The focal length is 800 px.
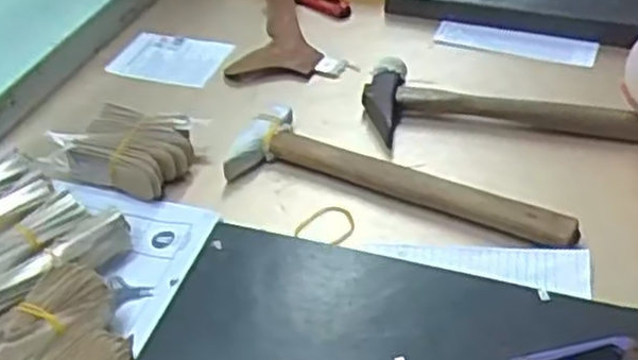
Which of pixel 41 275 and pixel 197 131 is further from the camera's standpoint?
pixel 197 131

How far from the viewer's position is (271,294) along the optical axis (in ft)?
1.557

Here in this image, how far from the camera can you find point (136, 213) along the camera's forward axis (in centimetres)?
55.6

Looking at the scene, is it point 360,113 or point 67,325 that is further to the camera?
point 360,113

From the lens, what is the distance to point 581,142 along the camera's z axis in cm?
60.6

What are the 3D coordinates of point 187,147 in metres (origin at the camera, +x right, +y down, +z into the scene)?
(-0.096, -0.024, 0.586)

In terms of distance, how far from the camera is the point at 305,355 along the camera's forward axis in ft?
1.428

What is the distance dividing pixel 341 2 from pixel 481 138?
233mm

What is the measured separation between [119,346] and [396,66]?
0.330 metres

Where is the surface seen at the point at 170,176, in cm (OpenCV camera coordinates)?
(-10.8, -0.2, 58.3)

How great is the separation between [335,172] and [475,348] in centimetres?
19.0

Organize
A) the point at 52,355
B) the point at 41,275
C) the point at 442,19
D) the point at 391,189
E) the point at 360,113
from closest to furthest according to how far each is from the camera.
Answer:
the point at 52,355 → the point at 41,275 → the point at 391,189 → the point at 360,113 → the point at 442,19

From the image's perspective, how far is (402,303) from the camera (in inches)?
18.30

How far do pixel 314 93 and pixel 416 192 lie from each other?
151 millimetres

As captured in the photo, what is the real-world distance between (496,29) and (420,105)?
0.152 meters

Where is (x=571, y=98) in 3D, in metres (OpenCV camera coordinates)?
(0.195, -0.063, 0.614)

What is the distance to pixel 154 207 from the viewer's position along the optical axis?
1.845ft

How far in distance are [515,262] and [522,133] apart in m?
0.148

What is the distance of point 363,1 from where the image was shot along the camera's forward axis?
78.8cm

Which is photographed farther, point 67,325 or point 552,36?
point 552,36

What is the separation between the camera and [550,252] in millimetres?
507

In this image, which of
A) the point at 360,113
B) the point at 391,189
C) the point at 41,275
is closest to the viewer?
the point at 41,275

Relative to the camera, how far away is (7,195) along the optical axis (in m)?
0.539
